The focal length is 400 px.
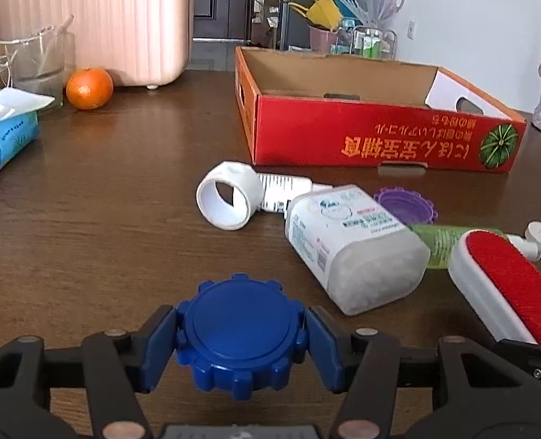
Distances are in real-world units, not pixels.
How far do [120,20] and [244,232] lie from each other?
15.20 inches

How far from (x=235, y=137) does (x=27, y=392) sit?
0.396m

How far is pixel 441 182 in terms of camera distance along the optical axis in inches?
15.74

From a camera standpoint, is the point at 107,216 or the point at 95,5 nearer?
the point at 107,216

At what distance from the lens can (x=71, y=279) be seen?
0.242 m

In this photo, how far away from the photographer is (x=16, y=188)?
32.2 cm

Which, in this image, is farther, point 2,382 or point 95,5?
point 95,5

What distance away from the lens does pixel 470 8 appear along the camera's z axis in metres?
1.229

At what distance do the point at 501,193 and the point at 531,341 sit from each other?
268 mm

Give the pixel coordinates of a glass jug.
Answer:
(36, 63)

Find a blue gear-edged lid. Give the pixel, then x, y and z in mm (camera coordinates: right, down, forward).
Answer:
(240,321), at (-11, 37, 142)

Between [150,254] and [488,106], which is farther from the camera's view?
[488,106]

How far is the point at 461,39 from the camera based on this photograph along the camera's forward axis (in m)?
1.324

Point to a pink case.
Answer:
(95, 4)

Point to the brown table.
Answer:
[84,246]

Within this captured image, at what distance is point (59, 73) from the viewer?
0.469m

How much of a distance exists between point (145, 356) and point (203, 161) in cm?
30.4

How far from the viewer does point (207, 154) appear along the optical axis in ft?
1.311

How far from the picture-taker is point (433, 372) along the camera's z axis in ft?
0.307

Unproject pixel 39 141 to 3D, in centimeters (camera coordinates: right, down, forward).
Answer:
(-26.7, -9.1, 40.6)

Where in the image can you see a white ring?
[226,196]

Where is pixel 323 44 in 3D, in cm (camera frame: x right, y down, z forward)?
(37.3, -118.1, 252.4)
